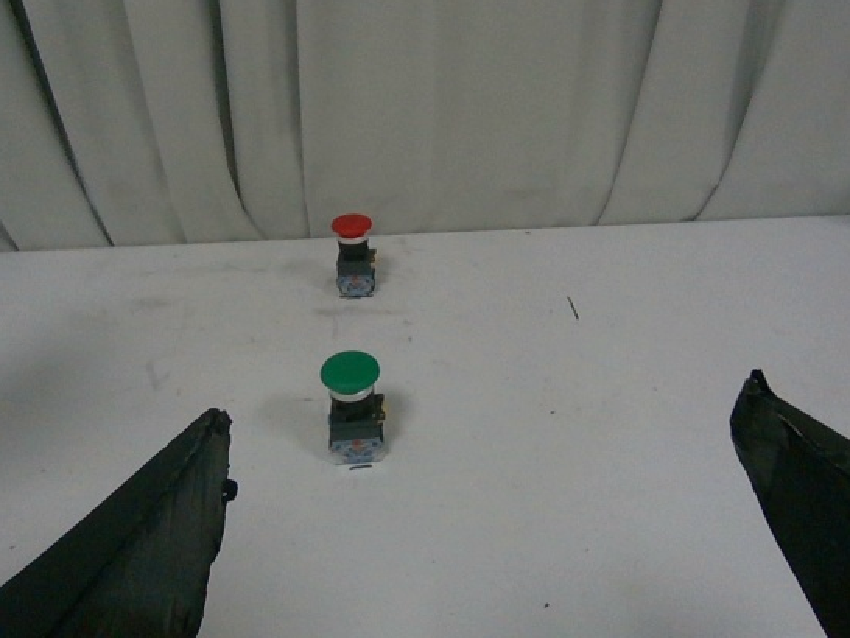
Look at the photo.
How close are the fingertips to the green button at (351, 372), distance-wise? Give it in mm. Tell me briefly.
=> 297 millimeters, roughly.
